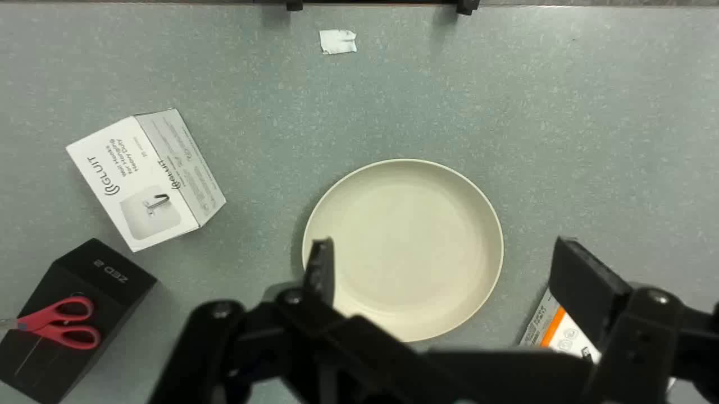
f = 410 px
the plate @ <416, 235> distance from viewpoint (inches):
21.4
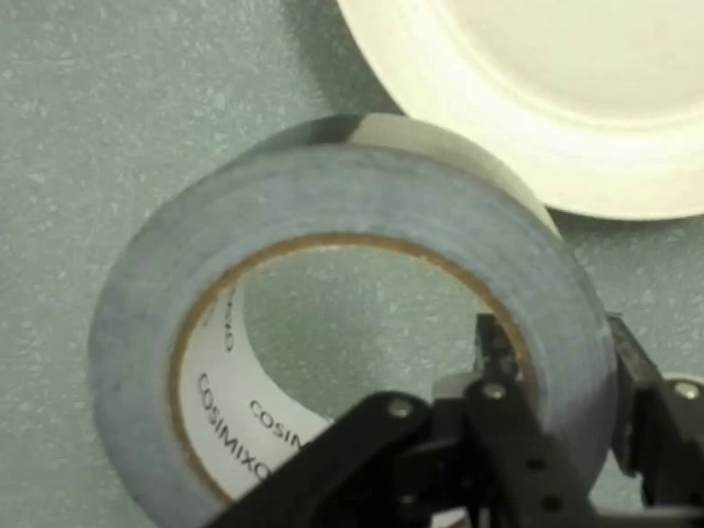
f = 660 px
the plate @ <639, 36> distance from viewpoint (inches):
10.2
